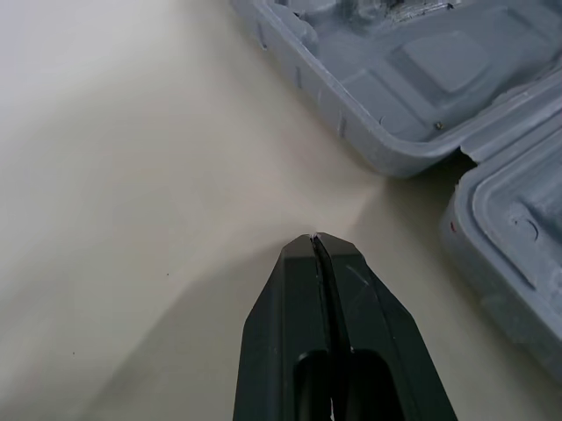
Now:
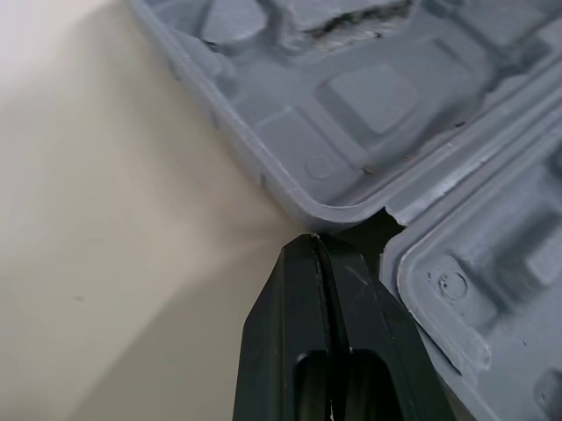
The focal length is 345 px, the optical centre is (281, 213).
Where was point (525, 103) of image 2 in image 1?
out of view
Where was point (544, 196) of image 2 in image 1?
out of view
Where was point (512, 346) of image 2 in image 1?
out of view
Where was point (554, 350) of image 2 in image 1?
out of view
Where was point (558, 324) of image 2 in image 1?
out of view
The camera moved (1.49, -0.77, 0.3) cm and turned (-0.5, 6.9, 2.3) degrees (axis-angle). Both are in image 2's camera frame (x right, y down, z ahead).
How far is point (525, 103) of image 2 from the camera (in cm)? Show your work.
In image 1: out of view, so can't triangulate
Estimated depth ≈ 11.0 cm
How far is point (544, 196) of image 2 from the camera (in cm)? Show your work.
In image 1: out of view, so can't triangulate
Estimated depth ≈ 11.2 cm
